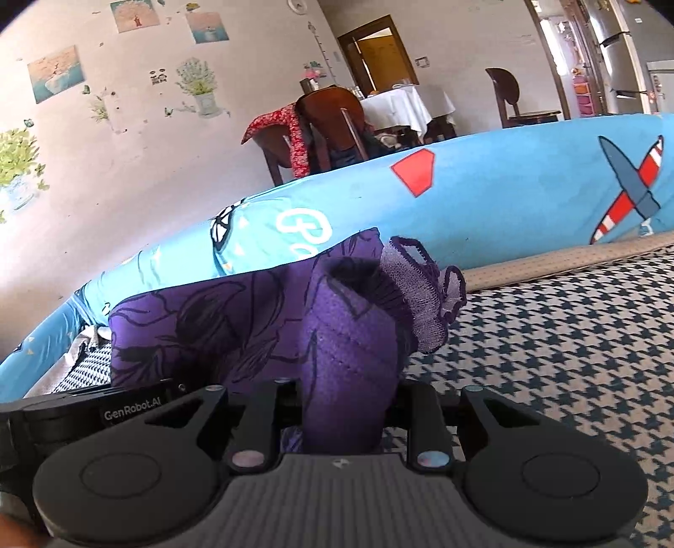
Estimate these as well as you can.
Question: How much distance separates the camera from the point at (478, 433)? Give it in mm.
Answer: 65

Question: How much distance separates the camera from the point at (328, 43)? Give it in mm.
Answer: 2463

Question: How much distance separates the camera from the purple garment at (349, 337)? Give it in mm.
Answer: 85

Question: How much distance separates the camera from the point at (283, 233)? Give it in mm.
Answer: 452

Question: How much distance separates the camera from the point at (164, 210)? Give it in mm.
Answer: 1414

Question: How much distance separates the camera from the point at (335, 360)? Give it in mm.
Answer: 85

